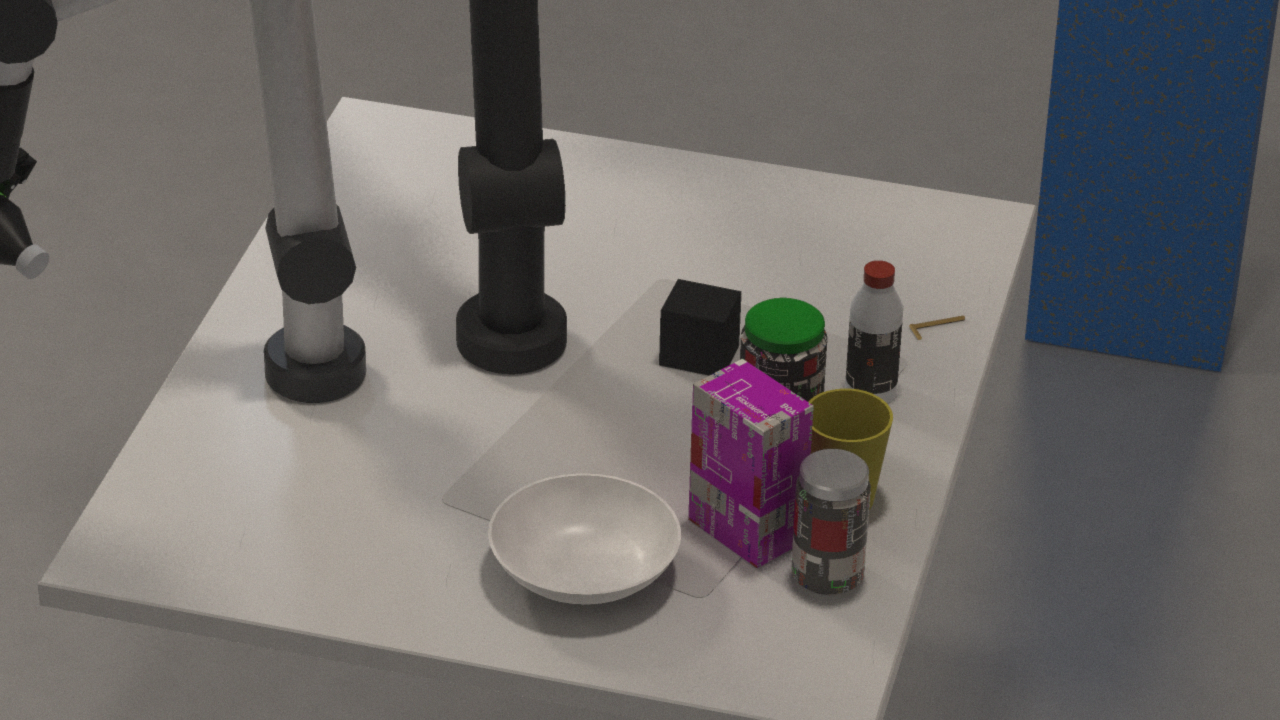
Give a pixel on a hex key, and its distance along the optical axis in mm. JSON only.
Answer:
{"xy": [934, 323], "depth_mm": 3624}

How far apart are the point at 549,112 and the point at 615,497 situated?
209.0cm

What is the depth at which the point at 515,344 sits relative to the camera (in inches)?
138.82

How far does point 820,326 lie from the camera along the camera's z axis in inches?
133.34

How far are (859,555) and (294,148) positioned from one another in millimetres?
649

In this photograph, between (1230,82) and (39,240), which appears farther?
(39,240)

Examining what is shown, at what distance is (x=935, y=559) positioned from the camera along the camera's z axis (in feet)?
14.841

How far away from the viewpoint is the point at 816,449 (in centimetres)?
332.8

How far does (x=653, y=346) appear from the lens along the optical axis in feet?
11.764

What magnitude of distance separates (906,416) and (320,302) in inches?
22.90

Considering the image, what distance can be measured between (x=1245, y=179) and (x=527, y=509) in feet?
5.457

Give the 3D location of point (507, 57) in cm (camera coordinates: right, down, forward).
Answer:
(-12.5, -28.6, 338.9)

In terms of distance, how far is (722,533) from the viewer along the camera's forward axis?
3325 mm

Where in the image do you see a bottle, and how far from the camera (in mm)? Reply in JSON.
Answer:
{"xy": [875, 333], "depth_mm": 3461}

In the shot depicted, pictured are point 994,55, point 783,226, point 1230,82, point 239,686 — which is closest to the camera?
point 783,226

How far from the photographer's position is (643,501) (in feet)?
10.913

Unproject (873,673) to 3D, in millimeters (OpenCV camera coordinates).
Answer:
(208, 279, 3191)

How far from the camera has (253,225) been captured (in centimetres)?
510.4

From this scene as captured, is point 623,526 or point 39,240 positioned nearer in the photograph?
point 623,526
